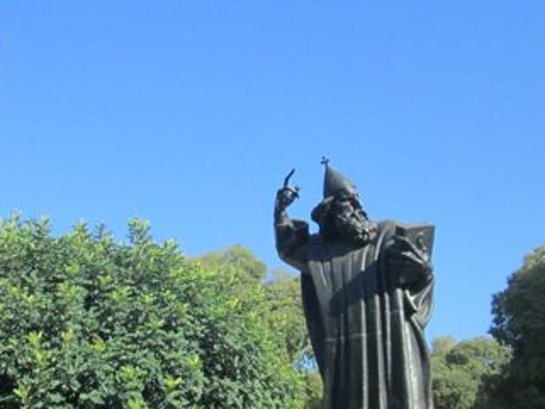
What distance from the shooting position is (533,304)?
113ft

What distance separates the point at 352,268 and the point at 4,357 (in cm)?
611

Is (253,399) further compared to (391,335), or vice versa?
(253,399)

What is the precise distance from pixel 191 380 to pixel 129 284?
5.83 feet

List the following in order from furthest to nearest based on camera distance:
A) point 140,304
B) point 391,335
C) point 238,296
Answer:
point 238,296 > point 140,304 > point 391,335

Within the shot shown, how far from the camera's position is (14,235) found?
45.2 feet

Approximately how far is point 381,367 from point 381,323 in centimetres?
33

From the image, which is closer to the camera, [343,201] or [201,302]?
[343,201]

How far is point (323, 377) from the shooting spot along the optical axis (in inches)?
292

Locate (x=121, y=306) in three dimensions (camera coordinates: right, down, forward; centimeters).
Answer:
(-204, 138, 1286)

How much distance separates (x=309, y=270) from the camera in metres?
7.76

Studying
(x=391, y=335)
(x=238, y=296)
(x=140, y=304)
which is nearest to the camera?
(x=391, y=335)

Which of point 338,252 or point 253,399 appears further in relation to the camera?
point 253,399

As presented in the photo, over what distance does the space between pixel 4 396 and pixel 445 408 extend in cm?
3077

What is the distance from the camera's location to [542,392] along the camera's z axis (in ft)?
109

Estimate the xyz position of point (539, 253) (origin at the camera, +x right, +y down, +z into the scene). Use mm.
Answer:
(10514, 2013, 39577)

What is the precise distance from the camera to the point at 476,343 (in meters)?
43.2

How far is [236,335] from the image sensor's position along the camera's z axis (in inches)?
545

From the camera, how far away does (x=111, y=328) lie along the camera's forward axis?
502 inches

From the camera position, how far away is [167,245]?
47.3 ft

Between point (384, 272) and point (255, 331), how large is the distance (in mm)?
7242

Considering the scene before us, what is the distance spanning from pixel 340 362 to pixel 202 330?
20.7ft

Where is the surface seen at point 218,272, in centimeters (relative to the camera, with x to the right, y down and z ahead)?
(-94, 117, 1652)
